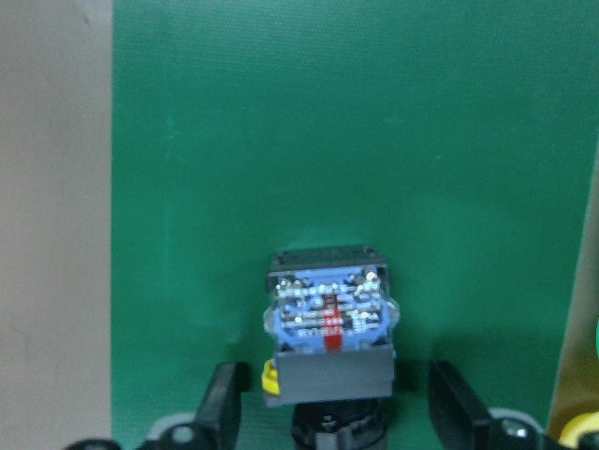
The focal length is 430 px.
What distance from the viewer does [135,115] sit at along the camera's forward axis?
0.429 feet

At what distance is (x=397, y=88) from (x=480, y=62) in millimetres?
25

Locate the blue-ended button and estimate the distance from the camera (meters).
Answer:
[328,320], 0.122 meters

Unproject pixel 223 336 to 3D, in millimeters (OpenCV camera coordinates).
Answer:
(-27, 38, 143)

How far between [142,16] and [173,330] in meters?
0.10

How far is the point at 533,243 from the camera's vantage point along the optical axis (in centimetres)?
13.5

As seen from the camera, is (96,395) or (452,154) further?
(96,395)

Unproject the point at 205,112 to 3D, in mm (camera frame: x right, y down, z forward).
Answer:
(-30, -33, 131)

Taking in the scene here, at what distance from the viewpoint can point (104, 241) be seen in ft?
0.70

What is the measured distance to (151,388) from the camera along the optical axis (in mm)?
146

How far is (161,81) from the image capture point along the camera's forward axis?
129 millimetres

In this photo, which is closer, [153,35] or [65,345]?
[153,35]

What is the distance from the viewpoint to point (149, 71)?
12.9 centimetres

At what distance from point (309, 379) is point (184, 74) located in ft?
0.32

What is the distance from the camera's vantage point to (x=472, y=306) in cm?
13.9

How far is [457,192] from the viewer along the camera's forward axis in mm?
133

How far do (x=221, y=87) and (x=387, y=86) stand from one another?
0.05 m

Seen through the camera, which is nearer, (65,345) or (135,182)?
(135,182)
